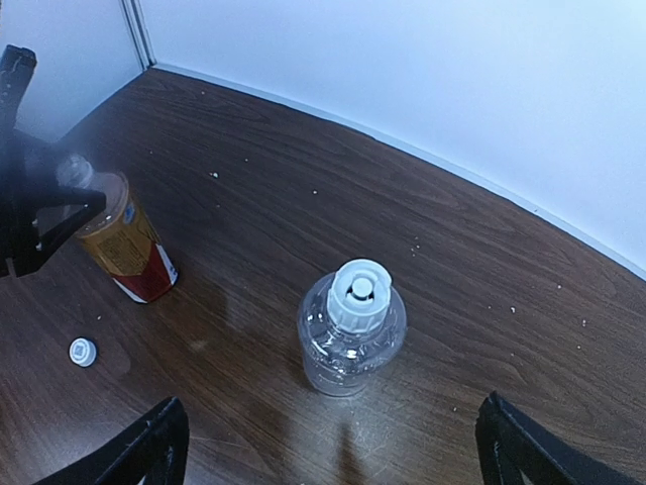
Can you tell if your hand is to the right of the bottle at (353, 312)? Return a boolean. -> false
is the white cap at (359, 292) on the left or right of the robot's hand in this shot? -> right
